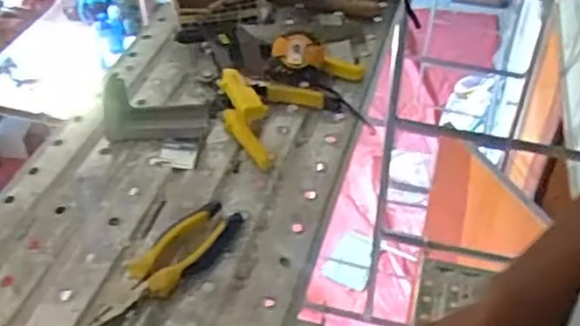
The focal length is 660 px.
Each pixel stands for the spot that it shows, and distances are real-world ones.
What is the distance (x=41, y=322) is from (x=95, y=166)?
0.222 meters

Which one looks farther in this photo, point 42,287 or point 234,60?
point 234,60

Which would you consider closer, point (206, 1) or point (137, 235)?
point (137, 235)

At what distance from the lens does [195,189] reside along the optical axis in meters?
0.801

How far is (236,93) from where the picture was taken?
864 mm

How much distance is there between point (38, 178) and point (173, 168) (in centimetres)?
15.9

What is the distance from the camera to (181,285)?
0.696m

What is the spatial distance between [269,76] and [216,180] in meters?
0.194

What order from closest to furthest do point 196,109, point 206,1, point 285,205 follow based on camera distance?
point 285,205 → point 196,109 → point 206,1

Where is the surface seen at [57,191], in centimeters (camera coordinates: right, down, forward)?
(-27.4, 3.3, 79.6)

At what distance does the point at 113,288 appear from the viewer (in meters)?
0.684

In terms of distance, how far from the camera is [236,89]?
87.0 cm

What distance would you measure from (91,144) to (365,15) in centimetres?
48.8

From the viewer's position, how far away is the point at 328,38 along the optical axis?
1021 millimetres

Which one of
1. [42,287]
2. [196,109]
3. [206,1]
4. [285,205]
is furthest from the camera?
[206,1]

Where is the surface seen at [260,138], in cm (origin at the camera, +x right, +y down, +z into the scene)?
(-3.8, -3.2, 85.4)

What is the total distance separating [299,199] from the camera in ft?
2.610

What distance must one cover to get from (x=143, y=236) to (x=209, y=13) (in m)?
0.399

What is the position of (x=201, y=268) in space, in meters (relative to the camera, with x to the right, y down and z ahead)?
(-0.093, 0.111, 0.713)

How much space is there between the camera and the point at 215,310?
2.244ft

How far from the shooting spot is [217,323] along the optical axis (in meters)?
0.678

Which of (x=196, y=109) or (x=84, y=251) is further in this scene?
(x=196, y=109)

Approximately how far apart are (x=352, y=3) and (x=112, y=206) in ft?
1.744
